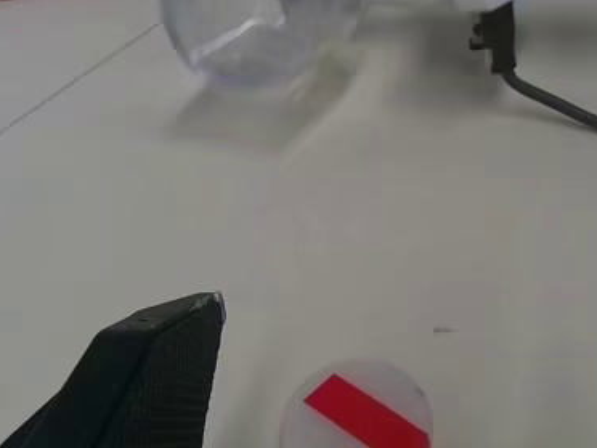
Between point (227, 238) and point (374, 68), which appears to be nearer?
point (227, 238)

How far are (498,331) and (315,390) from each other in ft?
0.210

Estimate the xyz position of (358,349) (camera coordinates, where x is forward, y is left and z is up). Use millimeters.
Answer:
(194, -19, -39)

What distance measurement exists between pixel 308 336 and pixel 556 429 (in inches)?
3.09

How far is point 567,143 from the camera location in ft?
0.854

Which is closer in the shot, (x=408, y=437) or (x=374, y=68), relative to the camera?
(x=408, y=437)

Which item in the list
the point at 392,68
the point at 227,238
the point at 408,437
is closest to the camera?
the point at 408,437

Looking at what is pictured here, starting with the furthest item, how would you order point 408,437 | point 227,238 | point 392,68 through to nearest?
point 392,68, point 227,238, point 408,437

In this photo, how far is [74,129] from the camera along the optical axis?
0.320 metres

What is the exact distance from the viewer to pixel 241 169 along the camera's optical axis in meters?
0.278

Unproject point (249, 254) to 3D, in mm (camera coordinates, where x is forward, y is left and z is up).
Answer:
(234, 17, -11)

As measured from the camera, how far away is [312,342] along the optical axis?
0.649 feet

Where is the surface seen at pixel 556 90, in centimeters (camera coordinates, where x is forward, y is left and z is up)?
(29.4, -12.3, 6.4)

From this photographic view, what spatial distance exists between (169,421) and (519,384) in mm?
125

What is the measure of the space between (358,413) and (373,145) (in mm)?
150

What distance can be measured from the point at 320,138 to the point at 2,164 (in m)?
0.141

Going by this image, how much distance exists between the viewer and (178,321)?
0.285 feet

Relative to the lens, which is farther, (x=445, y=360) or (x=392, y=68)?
(x=392, y=68)

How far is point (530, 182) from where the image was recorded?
0.244 meters

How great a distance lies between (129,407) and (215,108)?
26.4cm

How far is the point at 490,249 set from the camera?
21.8cm

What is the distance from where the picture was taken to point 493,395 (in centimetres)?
17.3

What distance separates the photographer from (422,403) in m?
0.155
